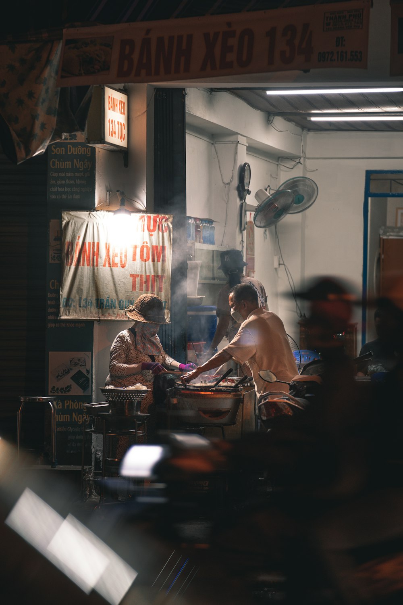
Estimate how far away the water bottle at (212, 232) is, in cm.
968.8
